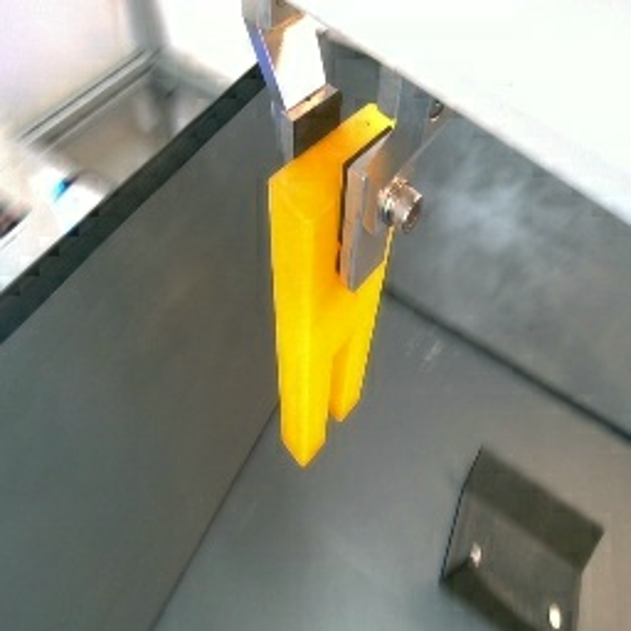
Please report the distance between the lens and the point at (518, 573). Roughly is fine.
Roughly 14 inches.
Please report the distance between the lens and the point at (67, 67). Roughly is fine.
Roughly 29 inches.
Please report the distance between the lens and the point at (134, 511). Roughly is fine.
Roughly 13 inches.
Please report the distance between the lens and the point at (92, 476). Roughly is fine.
Roughly 12 inches.
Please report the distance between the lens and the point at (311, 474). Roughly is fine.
Roughly 16 inches.
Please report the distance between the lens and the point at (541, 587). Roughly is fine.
Roughly 14 inches.
